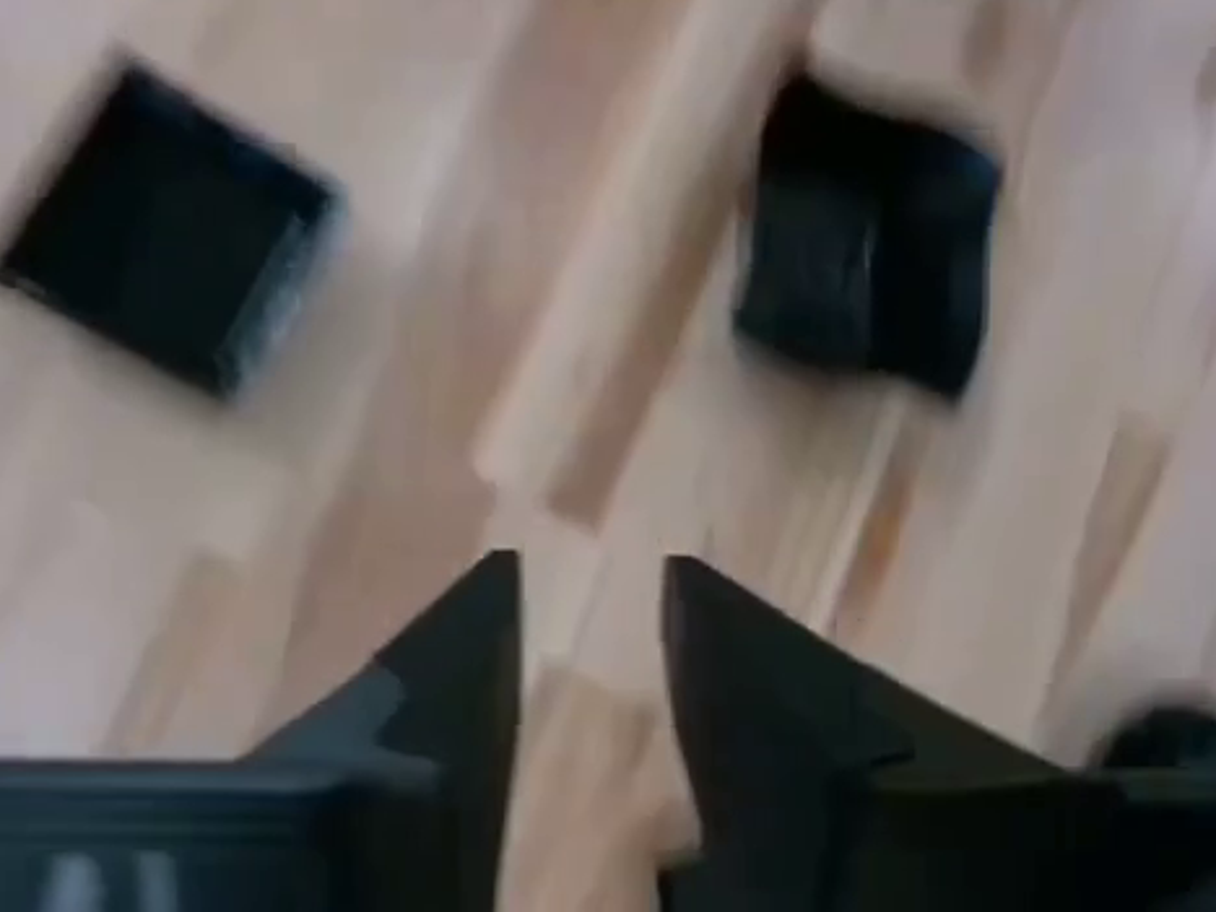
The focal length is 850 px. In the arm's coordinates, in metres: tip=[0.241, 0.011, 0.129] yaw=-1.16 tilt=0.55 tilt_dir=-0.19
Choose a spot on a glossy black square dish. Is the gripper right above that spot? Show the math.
Glossy black square dish: pixel (175, 224)
Spot straight below the gripper: (413, 565)
Offset right in the picture ≈ -0.063 m
Offset up in the picture ≈ 0.083 m
Picture right, in the arm's axes = (cos(yaw), sin(yaw)) = (cos(-1.16), sin(-1.16)) = (0.399, -0.917)
Picture up, in the arm's axes = (-sin(yaw), cos(yaw)) = (0.917, 0.399)
Move = offset right × picture right + offset up × picture up = -0.063 × (0.399, -0.917) + 0.083 × (0.917, 0.399) = (0.051, 0.091) m
Target = tip + move = (0.241, 0.011) + (0.051, 0.091) = (0.292, 0.102) m
Length of the move = √(0.051² + 0.091²) = 0.104 m
Lined up (within 0.02 m)? 0.104 ≥ 0.02, so no
